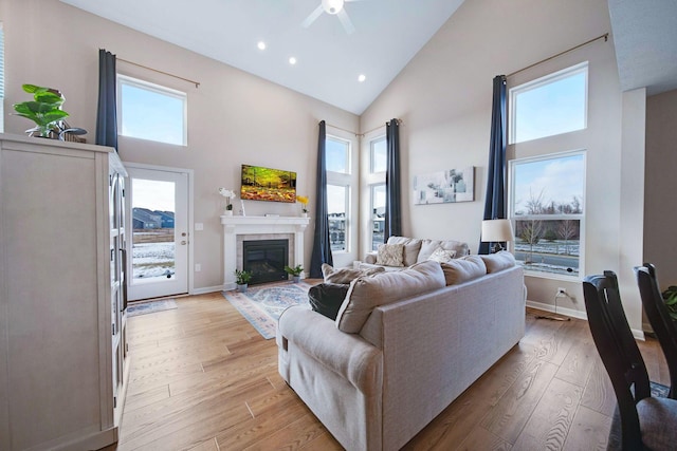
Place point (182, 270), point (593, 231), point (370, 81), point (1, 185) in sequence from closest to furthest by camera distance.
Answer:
point (1, 185) → point (593, 231) → point (182, 270) → point (370, 81)

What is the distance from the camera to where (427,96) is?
5.00 m

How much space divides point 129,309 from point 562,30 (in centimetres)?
691

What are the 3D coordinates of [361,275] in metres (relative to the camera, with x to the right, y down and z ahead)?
(0.14, 0.31, 1.62)

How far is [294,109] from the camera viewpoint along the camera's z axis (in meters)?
5.29

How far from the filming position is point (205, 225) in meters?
4.35

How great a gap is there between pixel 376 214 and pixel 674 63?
14.8 feet

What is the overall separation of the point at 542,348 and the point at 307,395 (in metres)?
2.38

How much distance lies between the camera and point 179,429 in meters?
1.54

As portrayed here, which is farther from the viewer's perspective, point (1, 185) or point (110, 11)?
point (110, 11)

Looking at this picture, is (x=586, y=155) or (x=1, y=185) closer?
(x=1, y=185)

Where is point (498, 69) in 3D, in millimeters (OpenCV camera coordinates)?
(2536, -2478, 4055)

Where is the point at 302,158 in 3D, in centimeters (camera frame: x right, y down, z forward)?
(-77, -141, 542)

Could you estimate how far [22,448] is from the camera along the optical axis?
1.22 meters

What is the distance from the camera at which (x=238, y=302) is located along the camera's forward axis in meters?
3.82

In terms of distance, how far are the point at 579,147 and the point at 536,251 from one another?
149cm

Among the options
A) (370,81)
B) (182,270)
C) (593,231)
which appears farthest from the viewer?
(370,81)

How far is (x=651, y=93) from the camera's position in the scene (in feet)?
9.34

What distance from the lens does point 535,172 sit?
3.78 meters

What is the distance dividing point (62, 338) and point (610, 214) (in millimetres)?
5077

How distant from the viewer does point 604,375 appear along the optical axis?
2.05 meters

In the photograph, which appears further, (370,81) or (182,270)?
(370,81)

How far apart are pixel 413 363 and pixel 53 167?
2.08 metres
